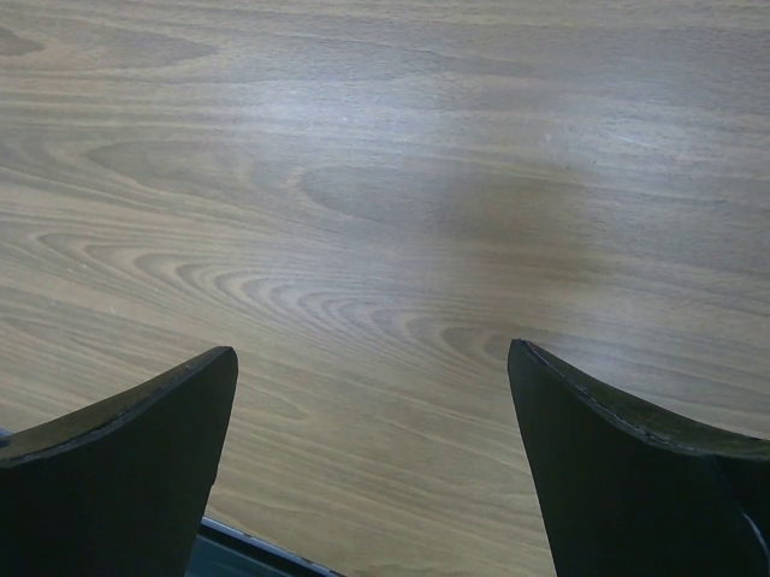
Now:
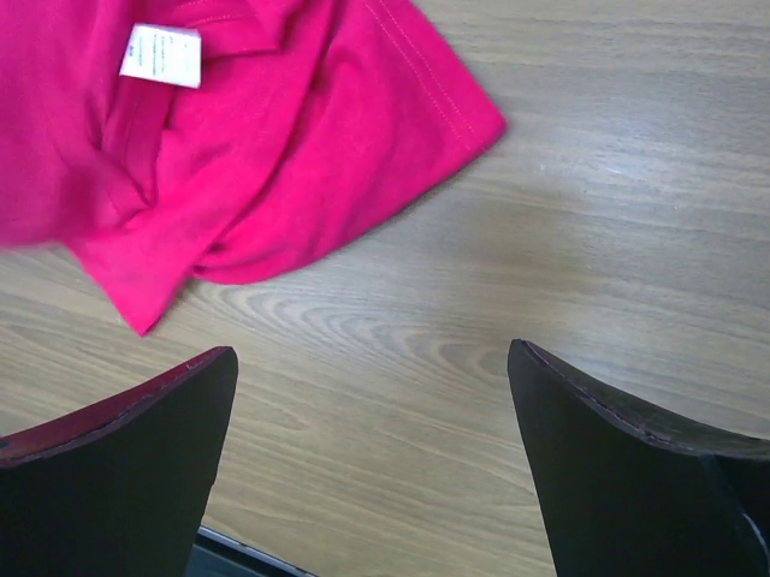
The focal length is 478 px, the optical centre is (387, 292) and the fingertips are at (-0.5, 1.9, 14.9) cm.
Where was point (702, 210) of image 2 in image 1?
[721, 180]
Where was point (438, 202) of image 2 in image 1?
[437, 178]
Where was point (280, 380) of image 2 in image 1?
[279, 368]
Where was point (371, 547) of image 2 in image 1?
[376, 537]
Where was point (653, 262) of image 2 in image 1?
[668, 237]
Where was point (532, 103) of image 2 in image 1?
[537, 68]
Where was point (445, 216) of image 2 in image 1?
[445, 193]
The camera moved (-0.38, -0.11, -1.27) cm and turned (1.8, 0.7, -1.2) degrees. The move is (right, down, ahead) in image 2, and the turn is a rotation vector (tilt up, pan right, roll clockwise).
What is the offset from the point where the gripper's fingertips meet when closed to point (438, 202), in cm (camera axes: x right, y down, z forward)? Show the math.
In image 1: (437, 178)
Lens distortion: small
Without the rotation = (437, 178) rotated by (-1.8, -0.7, 1.2) degrees = (433, 195)
Parallax in y = 195 - 202 = -7 px, too small to triangulate
Estimated depth ≈ 25.8 cm
Right of the camera = (x - centre x) × depth / focal length = (438 - 387) × 25.8 / 478 = 2.8 cm
Down from the camera = (y - centre y) × depth / focal length = (202 - 292) × 25.8 / 478 = -4.9 cm
Offset = (right, down, depth) - fingertips = (2.8, -4.9, 25.8) - (-0.5, 1.9, 14.9) = (3.3, -6.8, 10.9) cm
Would the fingertips close on that exact spot? no
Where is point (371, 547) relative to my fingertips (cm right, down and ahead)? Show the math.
In image 1: (376, 537)
Lens distortion: small
Without the rotation = (376, 537) rotated by (-1.8, -0.7, 1.2) degrees = (365, 556)
Parallax in y = 556 - 547 = 9 px, too small to triangulate
Estimated depth ≈ 31.4 cm
Right of the camera ≈ -1.1 cm
Down from the camera ≈ 17.0 cm
Offset = (right, down, depth) - fingertips = (-1.1, 17.0, 31.4) - (-0.5, 1.9, 14.9) = (-0.6, 15.1, 16.5) cm
Would the fingertips close on that exact spot? no
